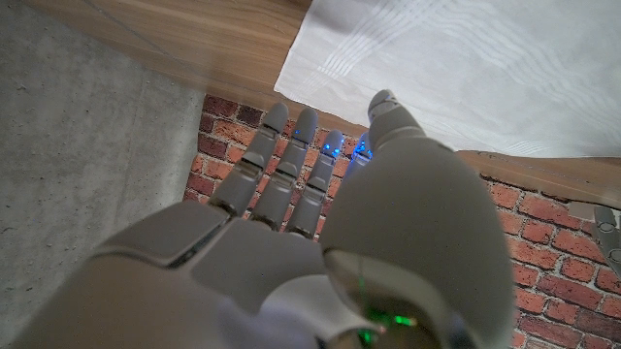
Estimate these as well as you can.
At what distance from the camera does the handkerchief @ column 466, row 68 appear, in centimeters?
18.4 centimeters
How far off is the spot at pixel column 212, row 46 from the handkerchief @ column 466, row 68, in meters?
0.319 meters
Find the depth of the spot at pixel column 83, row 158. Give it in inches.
21.1 inches
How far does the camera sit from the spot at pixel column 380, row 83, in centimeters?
26.2 centimeters
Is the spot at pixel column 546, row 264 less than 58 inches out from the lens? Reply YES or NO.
YES
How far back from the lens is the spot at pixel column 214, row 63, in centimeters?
38.6 centimeters
